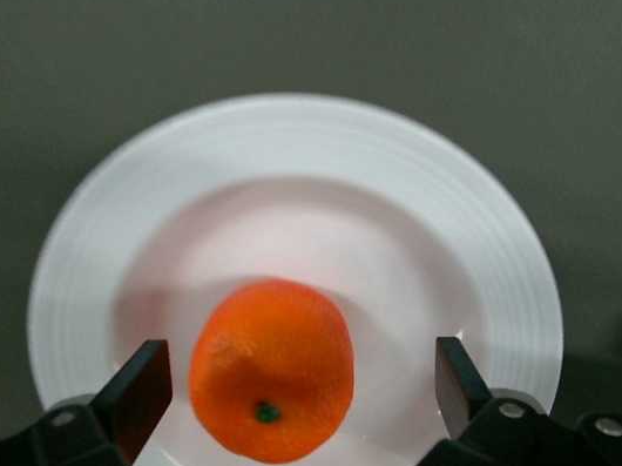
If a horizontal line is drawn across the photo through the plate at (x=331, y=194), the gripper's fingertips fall below it.
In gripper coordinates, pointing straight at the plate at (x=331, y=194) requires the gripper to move up.
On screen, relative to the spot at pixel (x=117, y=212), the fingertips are lower.
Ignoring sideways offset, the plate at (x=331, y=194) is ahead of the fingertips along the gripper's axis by 30 millimeters.
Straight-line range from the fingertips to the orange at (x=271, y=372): 15 millimeters.
